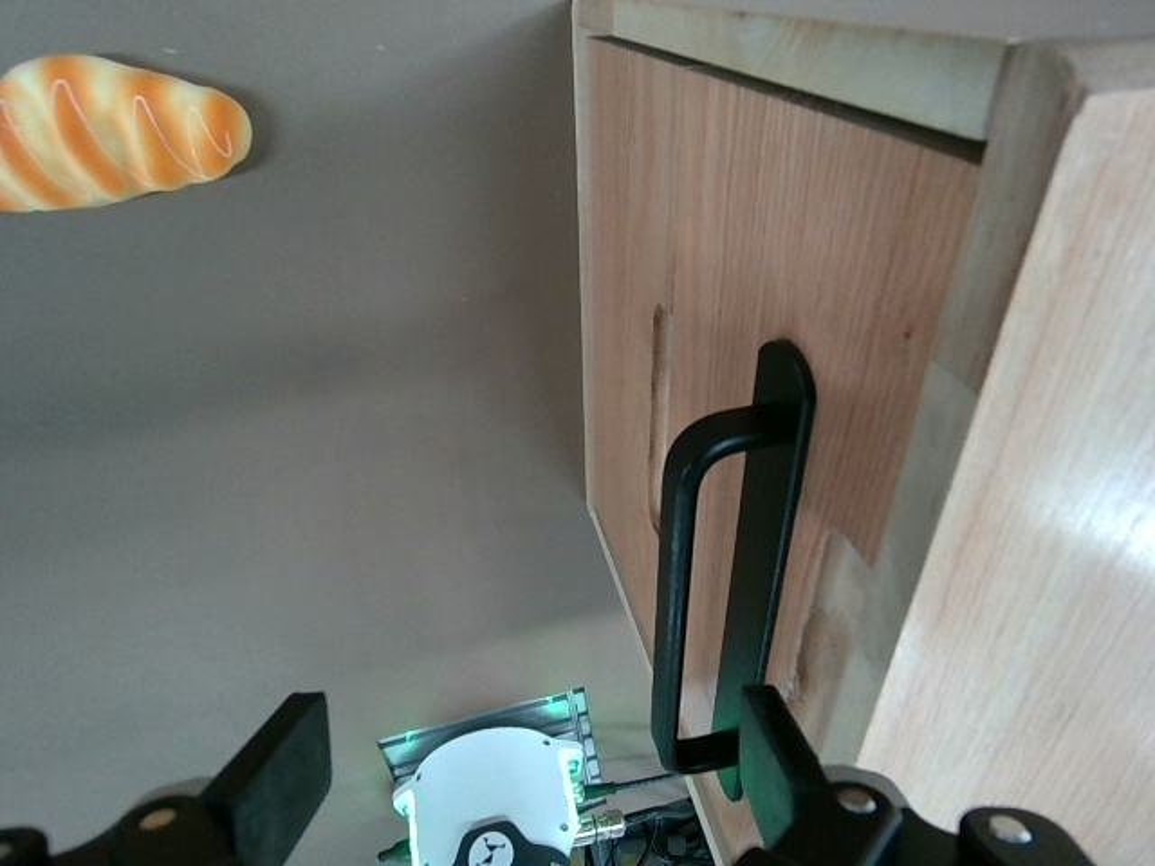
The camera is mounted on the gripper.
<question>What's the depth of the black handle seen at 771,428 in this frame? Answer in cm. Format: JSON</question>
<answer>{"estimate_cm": 19.4}</answer>
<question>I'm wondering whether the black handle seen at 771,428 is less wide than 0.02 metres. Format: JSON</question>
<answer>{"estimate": false}</answer>
